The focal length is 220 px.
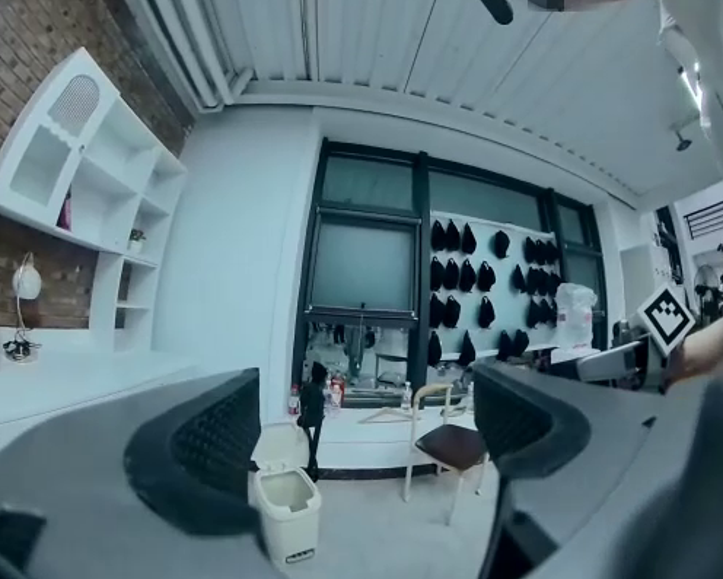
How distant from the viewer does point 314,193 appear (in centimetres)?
170.0

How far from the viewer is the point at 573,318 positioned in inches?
51.88

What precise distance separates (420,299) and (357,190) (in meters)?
1.154

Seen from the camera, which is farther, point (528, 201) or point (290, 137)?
point (528, 201)

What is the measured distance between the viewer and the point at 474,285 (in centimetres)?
187.5

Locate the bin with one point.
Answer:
(284, 508)

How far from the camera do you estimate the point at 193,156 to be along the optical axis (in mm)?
1366

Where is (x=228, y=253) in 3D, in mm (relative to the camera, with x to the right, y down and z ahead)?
(-893, -224, 1339)

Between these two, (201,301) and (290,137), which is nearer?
(201,301)

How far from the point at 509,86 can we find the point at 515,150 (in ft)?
2.186

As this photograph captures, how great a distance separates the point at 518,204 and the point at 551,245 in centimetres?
62.3

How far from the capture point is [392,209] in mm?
1767

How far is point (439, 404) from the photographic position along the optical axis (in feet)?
5.539

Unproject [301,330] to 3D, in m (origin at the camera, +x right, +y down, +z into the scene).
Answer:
(-0.449, 0.309, 1.626)

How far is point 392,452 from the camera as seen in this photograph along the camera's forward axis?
132.2 cm

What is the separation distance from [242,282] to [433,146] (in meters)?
2.031

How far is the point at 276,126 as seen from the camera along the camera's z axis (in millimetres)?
1458
